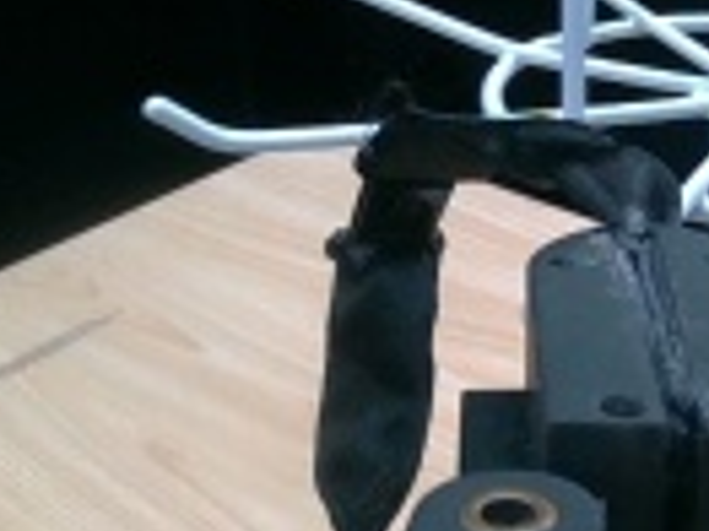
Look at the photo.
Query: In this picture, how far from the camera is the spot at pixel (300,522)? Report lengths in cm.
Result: Approximately 41.3 cm.
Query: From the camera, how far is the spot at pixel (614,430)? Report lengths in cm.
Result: I'd estimate 7.9 cm.
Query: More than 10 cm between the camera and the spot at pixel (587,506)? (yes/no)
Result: No.
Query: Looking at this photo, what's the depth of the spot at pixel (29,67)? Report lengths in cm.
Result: Its depth is about 117.1 cm.
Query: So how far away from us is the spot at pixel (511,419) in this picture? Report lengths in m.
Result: It's roughly 0.095 m from the lens.
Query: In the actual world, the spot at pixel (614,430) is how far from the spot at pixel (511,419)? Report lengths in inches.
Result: They're about 0.7 in apart.
